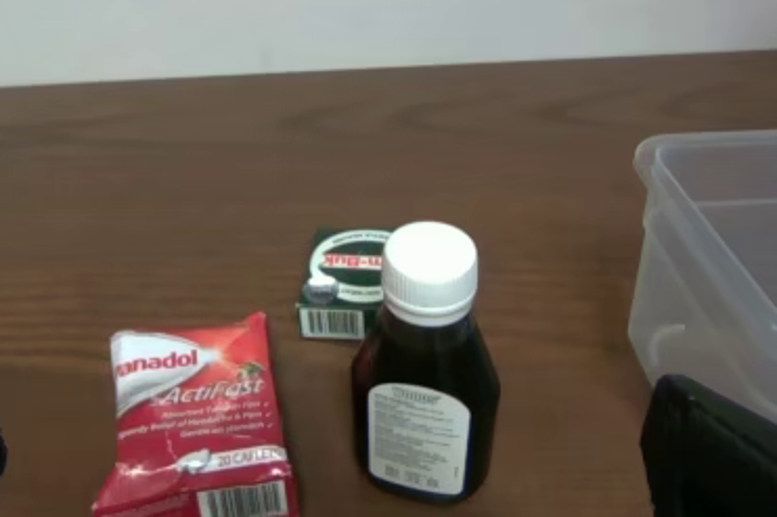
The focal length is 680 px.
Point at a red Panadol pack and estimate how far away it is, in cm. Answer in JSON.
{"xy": [200, 484], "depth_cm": 23.7}
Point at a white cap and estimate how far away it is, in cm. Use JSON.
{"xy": [428, 250], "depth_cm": 21.5}
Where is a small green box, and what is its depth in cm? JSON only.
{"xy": [338, 302], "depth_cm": 32.4}
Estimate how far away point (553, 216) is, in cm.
41.0
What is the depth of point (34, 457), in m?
0.29
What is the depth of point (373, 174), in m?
0.46
